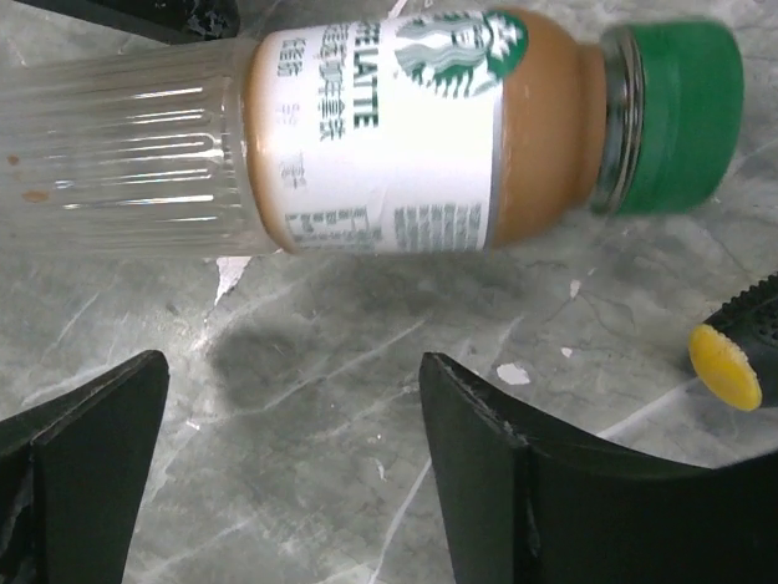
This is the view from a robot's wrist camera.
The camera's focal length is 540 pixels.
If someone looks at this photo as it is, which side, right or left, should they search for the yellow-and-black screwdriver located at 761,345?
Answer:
right
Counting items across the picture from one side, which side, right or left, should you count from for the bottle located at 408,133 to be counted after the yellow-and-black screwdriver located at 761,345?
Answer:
right
